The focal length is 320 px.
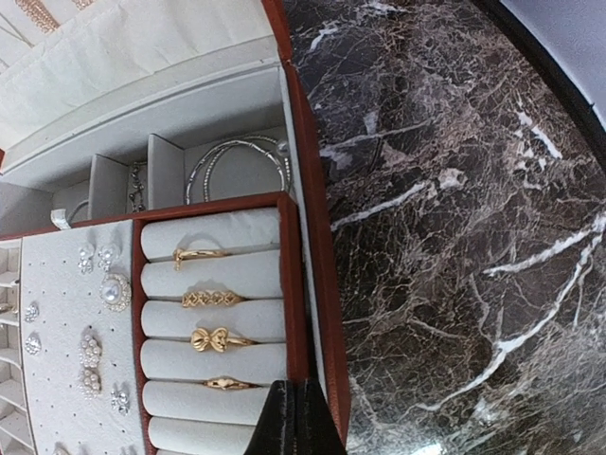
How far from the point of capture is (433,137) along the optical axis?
0.171 m

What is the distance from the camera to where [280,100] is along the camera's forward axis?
0.154m

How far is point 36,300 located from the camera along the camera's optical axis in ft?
0.384

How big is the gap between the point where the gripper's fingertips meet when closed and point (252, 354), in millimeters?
18

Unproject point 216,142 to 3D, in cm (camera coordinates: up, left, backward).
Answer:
(5.2, 4.7, -19.0)

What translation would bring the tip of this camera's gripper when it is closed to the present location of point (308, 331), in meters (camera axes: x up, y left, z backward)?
(0.019, -0.004, -0.008)

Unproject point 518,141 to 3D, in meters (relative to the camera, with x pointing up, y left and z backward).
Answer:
(0.052, -0.135, -0.159)

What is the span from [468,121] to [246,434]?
0.192m

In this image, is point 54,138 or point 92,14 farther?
point 54,138

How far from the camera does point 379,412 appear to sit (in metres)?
0.162

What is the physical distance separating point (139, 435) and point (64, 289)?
0.068 metres

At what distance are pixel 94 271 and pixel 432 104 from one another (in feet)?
0.642

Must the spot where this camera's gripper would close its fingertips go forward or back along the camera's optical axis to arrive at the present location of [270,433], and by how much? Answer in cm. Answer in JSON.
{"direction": "back", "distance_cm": 2.9}

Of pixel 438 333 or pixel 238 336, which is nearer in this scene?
pixel 238 336

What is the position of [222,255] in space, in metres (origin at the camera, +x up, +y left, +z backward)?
(-0.009, 0.024, -0.107)

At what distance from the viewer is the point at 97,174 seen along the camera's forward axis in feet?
0.579

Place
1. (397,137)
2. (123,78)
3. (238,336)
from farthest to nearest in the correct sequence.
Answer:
(397,137) > (123,78) > (238,336)

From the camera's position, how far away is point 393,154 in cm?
17.5

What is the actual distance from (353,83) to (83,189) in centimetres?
20.7

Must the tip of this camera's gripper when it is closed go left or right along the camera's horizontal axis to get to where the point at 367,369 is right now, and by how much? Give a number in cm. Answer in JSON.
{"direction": "right", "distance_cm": 4.1}

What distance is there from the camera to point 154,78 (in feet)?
0.469

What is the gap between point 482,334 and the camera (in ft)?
0.507

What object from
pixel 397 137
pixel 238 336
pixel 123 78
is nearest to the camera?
pixel 238 336

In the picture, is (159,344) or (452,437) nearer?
(159,344)

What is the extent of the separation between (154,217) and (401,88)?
0.155m

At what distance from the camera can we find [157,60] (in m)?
0.136

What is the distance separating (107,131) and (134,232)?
8.2 centimetres
